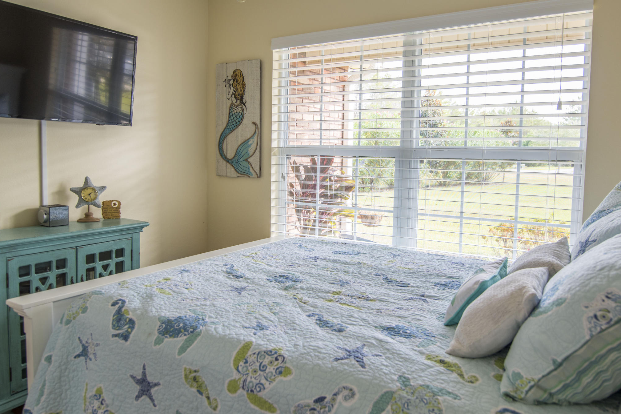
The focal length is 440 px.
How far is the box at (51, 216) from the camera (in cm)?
226.8
